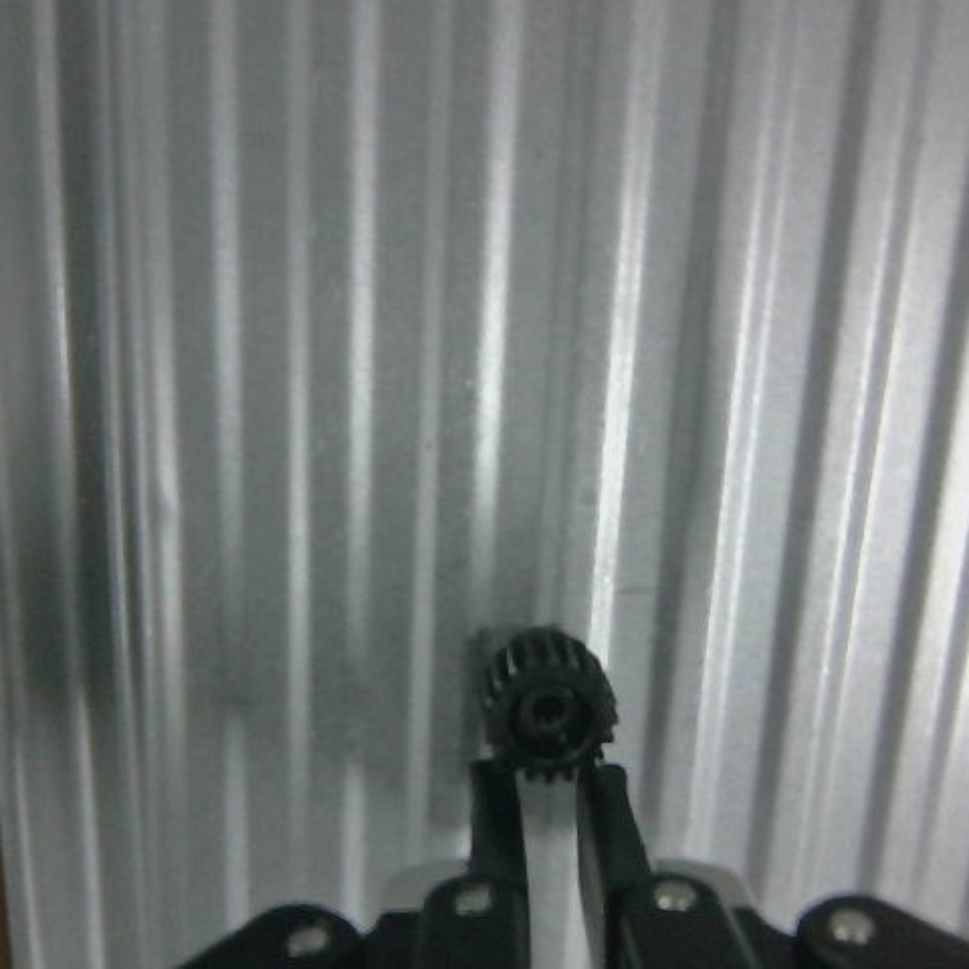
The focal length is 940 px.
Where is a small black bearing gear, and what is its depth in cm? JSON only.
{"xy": [546, 691], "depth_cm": 14.8}
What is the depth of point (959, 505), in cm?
15.0
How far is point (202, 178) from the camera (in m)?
0.14
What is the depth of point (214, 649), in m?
0.15
